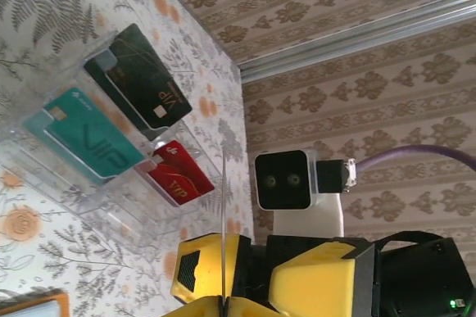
* **red card in frame:** 1
* **the black card span:** 9.0 cm
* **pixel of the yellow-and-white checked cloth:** not in view
